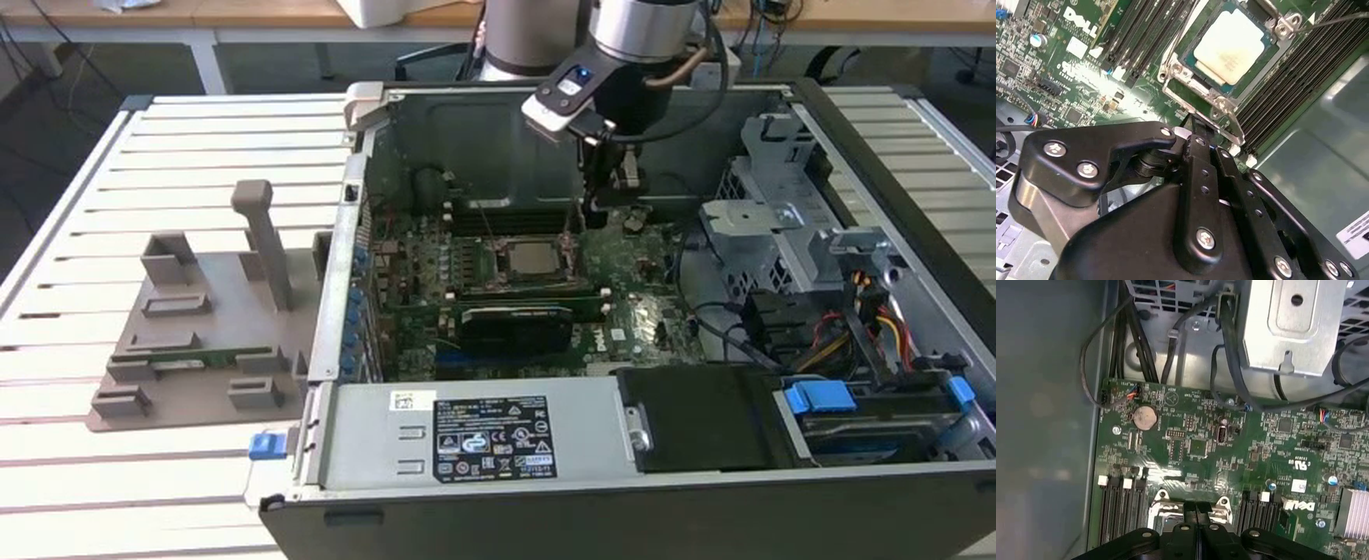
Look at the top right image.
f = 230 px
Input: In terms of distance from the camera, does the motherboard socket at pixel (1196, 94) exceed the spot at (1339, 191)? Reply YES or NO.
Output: YES.
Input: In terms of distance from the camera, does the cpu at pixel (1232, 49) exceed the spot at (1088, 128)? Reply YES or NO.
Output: YES.
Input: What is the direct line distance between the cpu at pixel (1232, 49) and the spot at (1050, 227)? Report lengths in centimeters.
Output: 16 cm.
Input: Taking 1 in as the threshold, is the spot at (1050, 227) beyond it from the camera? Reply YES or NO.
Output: YES.
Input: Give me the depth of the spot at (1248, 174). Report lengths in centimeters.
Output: 12 cm.
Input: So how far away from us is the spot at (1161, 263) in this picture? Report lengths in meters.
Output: 0.06 m.
